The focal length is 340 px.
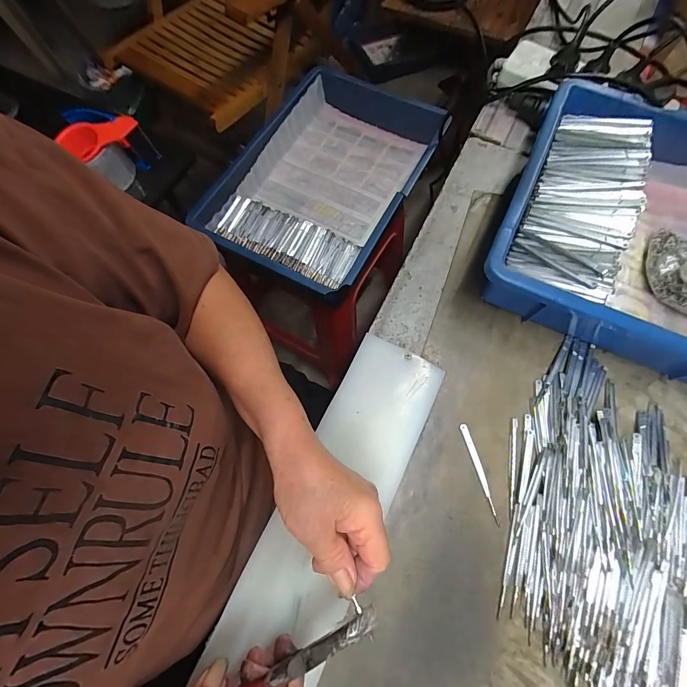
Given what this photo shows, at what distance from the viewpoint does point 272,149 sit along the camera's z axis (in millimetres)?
622

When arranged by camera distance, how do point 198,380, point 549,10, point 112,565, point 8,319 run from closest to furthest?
point 8,319, point 112,565, point 198,380, point 549,10

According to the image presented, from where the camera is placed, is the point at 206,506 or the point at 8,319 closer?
the point at 8,319

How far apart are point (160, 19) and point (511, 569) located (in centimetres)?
136.9

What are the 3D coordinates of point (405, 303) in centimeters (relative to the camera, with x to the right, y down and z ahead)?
(7.1, -4.6, 38.6)

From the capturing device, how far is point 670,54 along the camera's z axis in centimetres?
43.4

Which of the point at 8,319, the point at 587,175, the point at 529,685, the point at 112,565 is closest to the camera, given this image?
the point at 8,319

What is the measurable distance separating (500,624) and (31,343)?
387mm

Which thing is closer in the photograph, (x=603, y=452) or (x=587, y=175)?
(x=603, y=452)

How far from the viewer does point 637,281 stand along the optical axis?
37.8 centimetres

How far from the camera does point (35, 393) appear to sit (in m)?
0.156

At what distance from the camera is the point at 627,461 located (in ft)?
0.999

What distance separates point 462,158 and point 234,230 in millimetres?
365

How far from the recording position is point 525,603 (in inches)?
11.51

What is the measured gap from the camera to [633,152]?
0.331 metres

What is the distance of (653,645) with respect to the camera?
26.6cm

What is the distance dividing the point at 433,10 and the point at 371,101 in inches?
7.44

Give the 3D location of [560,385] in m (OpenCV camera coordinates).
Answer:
(0.220, 0.042, 0.344)

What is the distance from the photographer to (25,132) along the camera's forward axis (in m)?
0.171

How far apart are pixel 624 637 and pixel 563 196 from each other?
1.268ft

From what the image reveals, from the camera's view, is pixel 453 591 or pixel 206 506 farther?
pixel 453 591

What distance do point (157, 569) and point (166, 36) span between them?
4.034 feet

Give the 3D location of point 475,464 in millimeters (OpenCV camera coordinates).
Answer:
(129, 118, 331)
